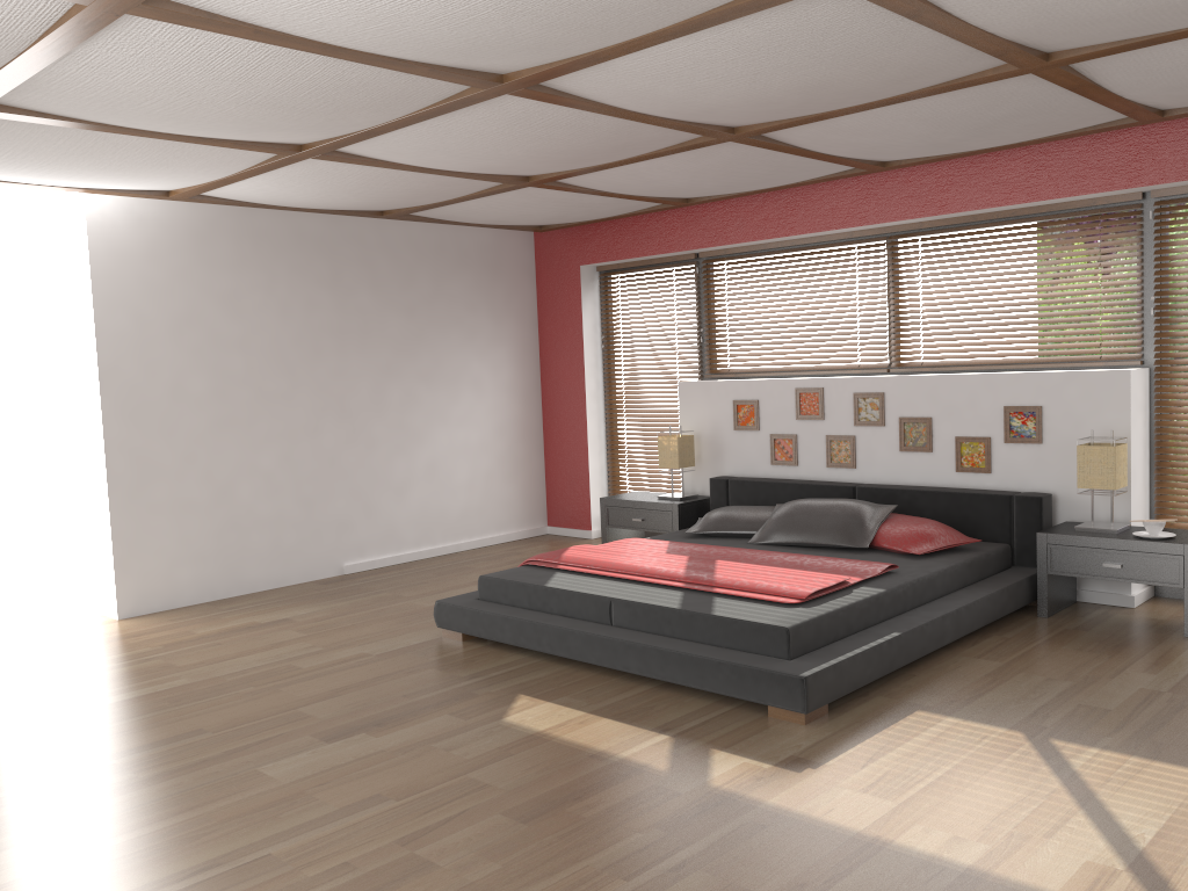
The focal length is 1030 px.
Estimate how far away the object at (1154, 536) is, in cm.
482.3
